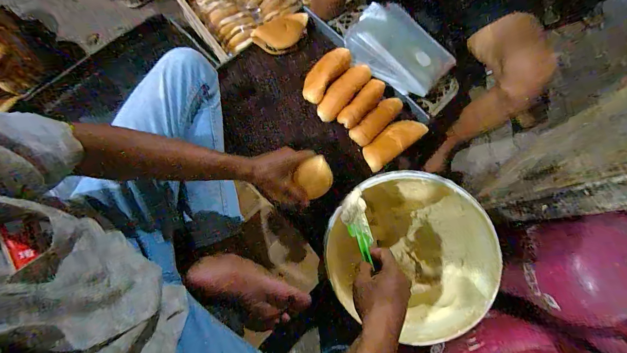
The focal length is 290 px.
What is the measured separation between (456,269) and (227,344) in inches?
17.66

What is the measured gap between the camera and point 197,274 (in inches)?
19.93

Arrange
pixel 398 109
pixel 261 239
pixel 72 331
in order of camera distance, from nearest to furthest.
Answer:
1. pixel 72 331
2. pixel 261 239
3. pixel 398 109

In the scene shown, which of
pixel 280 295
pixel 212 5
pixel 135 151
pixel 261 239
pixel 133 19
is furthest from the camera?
pixel 133 19

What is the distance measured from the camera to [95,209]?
1.539ft

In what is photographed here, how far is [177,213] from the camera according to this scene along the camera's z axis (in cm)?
54.9

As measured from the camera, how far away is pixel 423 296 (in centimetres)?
59.1

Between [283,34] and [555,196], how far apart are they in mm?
668

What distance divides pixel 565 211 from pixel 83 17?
1.55 meters

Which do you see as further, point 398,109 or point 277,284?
point 398,109

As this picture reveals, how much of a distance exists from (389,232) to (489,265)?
7.79 inches

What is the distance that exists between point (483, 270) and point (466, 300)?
0.07 metres

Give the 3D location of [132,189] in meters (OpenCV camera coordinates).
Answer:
(-0.307, 0.022, 0.492)

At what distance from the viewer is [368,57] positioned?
2.288 ft

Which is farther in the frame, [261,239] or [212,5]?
[212,5]

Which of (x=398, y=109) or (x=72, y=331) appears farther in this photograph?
(x=398, y=109)

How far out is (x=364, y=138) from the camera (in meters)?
0.65

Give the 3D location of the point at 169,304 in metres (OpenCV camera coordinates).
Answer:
(-0.217, 0.192, 0.436)

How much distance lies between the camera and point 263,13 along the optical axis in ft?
3.30

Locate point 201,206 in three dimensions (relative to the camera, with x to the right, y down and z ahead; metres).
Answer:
(-0.219, 0.059, 0.567)

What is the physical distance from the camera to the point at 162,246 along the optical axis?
48.7 centimetres

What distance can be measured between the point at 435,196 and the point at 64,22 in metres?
1.39

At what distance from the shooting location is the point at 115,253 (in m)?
0.40
